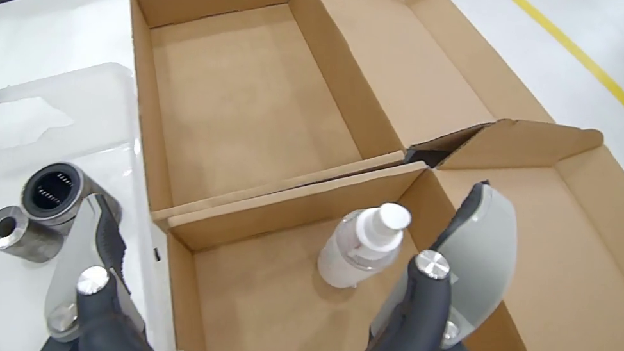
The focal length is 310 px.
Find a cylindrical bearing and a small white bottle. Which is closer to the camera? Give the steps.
Cylindrical bearing: pixel (54, 193), depth ≈ 26.0 cm
Small white bottle: pixel (364, 244), depth ≈ 16.7 cm
Compare the depths: 16.7 < 26.0
Answer: small white bottle
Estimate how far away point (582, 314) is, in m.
0.218
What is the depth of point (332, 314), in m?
0.256
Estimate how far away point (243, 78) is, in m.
0.377
